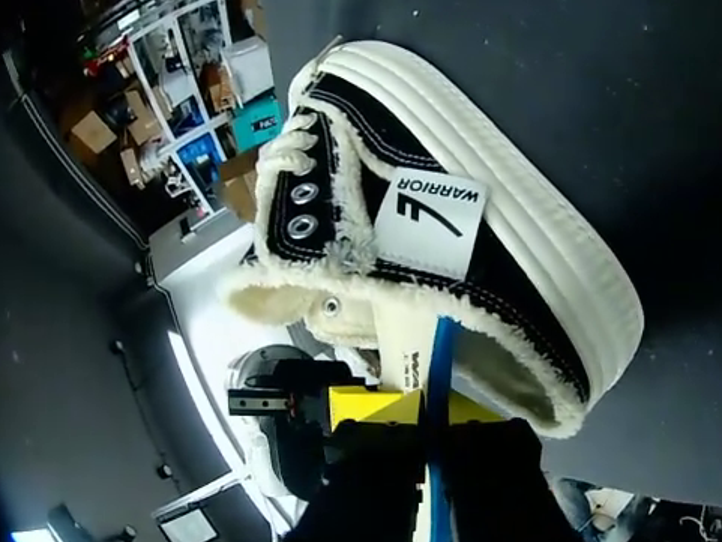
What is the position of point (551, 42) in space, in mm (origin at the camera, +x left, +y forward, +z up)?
(-55, 67, 74)

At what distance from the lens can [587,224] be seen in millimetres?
92

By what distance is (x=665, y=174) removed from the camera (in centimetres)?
5.5

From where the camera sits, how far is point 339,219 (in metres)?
0.11

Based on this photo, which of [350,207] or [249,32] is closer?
[350,207]

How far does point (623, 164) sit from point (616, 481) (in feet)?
0.71

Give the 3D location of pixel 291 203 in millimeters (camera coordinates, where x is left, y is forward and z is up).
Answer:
(28, 122, 26)

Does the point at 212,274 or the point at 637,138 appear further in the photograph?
the point at 212,274

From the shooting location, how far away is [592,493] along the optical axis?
1.11m

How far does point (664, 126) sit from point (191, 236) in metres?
4.05

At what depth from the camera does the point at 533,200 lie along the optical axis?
3.88 inches

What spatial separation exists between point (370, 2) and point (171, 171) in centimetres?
327.3

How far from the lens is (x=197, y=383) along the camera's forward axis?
8.981ft

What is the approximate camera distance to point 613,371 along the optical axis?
0.263 feet

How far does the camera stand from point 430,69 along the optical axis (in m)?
0.13

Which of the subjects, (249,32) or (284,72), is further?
(249,32)

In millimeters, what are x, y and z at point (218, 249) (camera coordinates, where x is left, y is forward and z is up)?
(1722, 3503, 241)

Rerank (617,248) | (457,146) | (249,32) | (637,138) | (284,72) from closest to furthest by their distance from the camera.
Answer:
(637,138) < (617,248) < (457,146) < (284,72) < (249,32)

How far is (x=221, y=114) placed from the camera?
7.874 feet

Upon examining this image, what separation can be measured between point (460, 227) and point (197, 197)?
142.35 inches

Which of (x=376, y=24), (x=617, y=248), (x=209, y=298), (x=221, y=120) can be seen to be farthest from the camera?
(x=209, y=298)

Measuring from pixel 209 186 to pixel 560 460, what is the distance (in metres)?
3.80

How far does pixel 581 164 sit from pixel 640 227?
3.0 centimetres
